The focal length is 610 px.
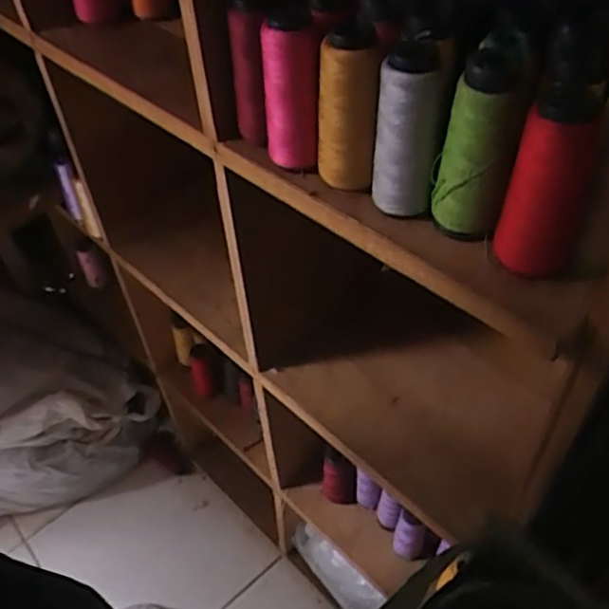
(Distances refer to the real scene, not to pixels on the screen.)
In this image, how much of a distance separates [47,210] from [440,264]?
94.7 centimetres

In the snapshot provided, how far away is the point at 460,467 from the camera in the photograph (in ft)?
2.005

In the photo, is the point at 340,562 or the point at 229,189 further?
the point at 340,562

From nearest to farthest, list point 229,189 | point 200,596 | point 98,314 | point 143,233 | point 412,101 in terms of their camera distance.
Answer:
1. point 412,101
2. point 229,189
3. point 143,233
4. point 200,596
5. point 98,314

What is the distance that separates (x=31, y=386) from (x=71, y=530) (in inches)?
12.65

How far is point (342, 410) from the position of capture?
700mm

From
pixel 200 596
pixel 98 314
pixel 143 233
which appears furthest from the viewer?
pixel 98 314

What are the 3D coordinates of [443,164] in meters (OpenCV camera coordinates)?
(0.086, -0.087, 0.378)

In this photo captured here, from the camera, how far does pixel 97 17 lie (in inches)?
26.87

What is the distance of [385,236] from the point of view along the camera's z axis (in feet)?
1.393

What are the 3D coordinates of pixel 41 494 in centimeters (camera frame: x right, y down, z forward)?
(-52.6, 38.0, 121.3)

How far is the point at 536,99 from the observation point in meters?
0.327

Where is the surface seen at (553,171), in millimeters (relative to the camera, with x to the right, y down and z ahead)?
(137, -73, 334)

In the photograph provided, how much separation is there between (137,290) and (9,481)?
0.492 meters

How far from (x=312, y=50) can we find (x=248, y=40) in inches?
2.30

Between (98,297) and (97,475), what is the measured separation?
1.273 ft

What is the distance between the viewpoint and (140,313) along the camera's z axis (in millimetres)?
1059

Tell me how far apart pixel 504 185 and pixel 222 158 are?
0.811 feet

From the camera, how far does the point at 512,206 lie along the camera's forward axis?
1.193 ft

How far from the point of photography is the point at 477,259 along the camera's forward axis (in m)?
0.394

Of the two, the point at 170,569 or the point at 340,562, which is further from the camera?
the point at 170,569

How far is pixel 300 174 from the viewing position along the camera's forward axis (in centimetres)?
46.6

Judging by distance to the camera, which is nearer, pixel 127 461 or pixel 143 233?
pixel 143 233
